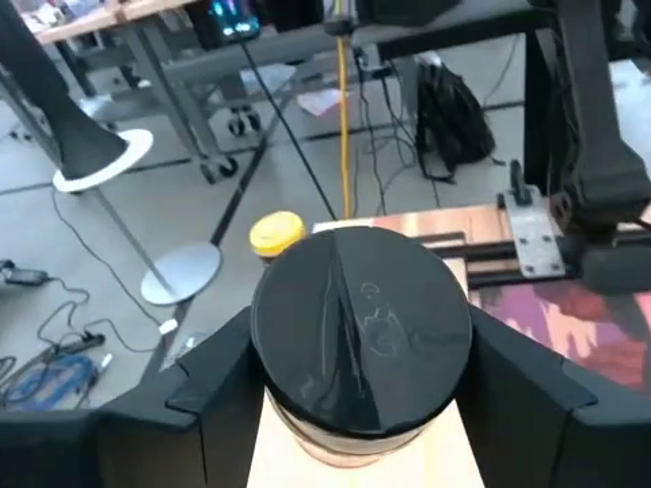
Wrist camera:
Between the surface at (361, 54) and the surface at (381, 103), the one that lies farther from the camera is the surface at (381, 103).
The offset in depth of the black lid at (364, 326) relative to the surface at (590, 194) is -0.378 m.
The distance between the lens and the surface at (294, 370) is 0.082 m.
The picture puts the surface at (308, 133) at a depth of 2.794 m.
